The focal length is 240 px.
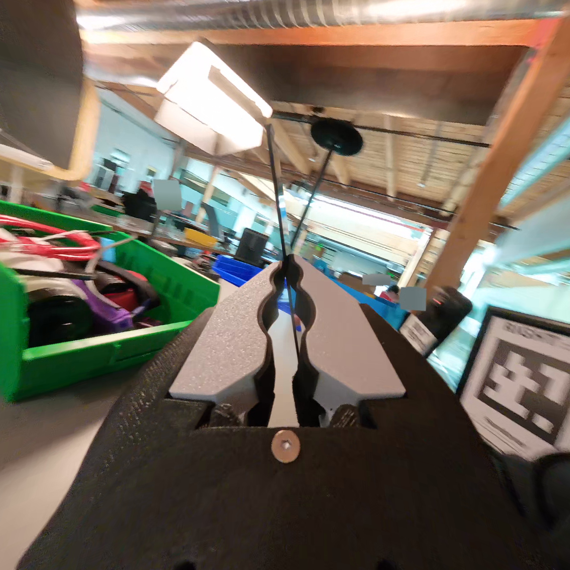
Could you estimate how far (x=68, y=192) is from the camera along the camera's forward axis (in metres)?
1.645

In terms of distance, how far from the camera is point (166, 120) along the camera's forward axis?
0.705 meters

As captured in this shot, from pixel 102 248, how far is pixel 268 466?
1.387 feet

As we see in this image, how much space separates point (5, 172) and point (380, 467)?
198.1 cm

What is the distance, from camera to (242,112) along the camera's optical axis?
0.563m

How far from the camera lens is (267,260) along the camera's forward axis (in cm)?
418.9

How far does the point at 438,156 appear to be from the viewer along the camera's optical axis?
152.56 inches

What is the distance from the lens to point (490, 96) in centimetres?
165.1

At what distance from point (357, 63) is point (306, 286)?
2760 millimetres

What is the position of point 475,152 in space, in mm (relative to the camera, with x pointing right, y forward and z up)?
(2535, 3184, 1769)

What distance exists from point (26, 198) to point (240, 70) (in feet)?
7.697

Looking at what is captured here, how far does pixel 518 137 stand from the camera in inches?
55.41

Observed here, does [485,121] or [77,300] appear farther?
[485,121]

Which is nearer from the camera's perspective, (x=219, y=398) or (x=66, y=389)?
(x=219, y=398)

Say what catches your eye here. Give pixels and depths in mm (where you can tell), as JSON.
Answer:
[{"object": "red cable coil", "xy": [54, 249]}, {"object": "black roll", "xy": [58, 321], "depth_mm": 220}, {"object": "pale counter", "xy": [37, 447], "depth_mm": 163}, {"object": "thin black sheet", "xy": [277, 197], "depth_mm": 158}]

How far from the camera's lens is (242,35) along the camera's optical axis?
94.78 inches

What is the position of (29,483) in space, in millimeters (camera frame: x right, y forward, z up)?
(-154, 144, -119)
